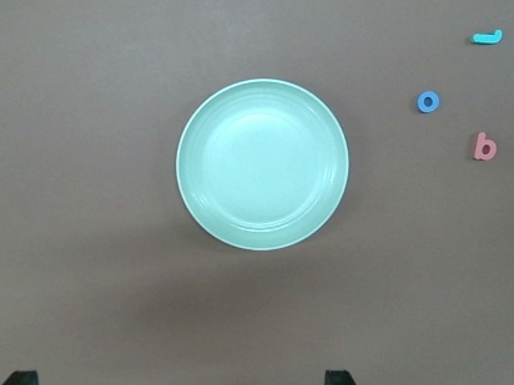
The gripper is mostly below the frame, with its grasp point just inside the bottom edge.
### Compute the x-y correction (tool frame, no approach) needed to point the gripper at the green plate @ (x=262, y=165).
6.8 centimetres to the right, 6.6 centimetres up

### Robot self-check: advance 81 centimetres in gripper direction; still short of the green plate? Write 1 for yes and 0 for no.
0

